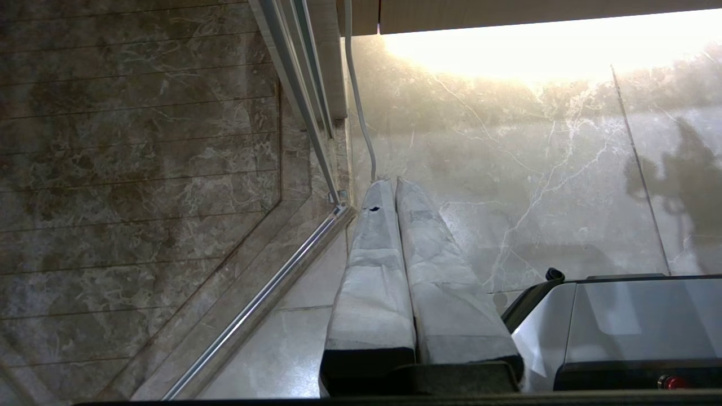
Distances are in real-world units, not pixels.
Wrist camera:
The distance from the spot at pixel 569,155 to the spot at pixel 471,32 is 31.9 centimetres.
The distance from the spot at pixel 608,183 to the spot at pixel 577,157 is 7.2 centimetres.
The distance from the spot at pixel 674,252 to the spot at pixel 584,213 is 16.5 centimetres.
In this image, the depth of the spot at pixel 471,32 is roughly 74.9 centimetres.
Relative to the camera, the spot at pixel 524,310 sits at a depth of 40.4 centimetres.
